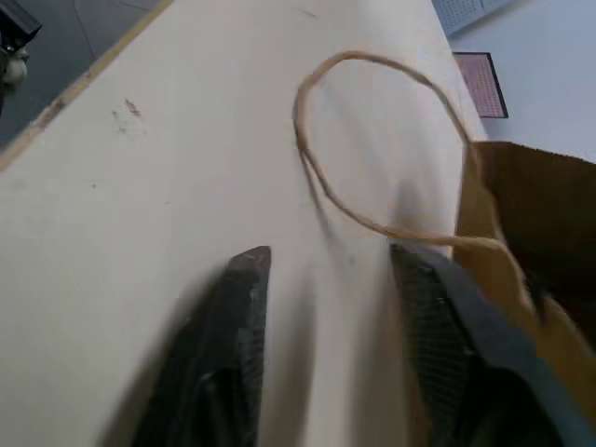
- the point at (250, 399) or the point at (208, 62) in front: the point at (250, 399)
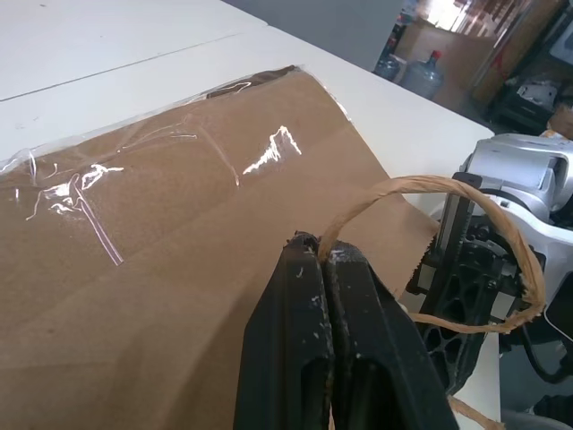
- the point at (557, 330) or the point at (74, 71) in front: the point at (557, 330)
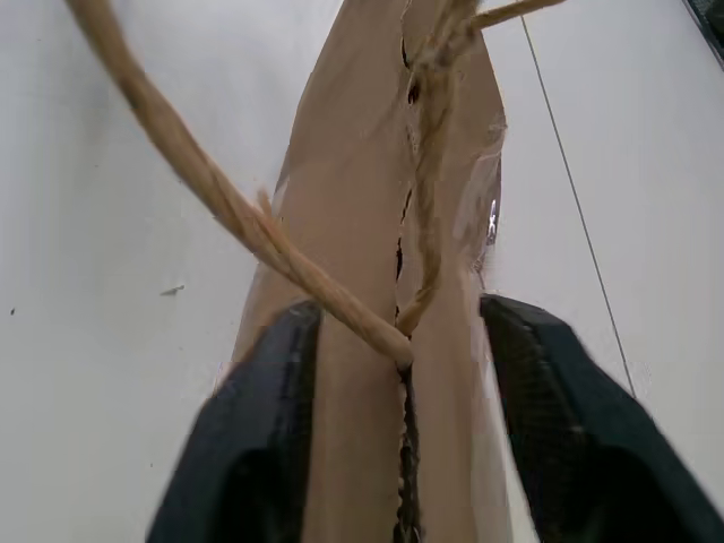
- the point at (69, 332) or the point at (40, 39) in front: the point at (69, 332)
